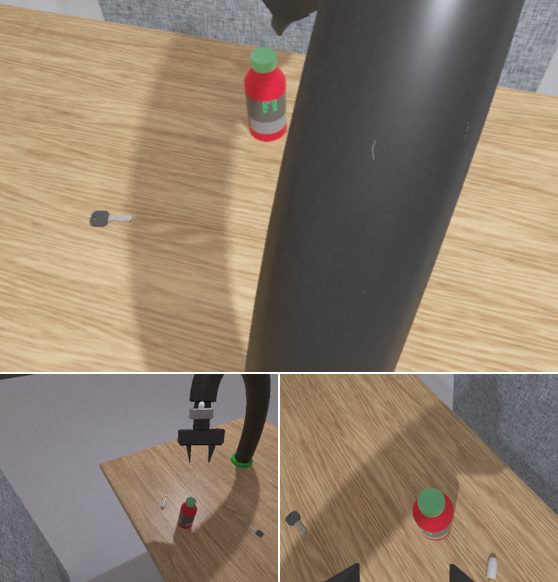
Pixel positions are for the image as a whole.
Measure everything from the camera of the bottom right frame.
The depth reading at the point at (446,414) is 433 millimetres.
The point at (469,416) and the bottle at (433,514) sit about 989 millimetres from each other.
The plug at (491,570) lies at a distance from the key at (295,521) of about 318 millimetres.
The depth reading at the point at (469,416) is 1127 millimetres.
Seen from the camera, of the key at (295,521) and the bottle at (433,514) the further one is the key.
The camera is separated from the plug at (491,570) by 302 millimetres.
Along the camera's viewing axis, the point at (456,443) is 404 millimetres out.
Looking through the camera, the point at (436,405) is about 444 millimetres away.
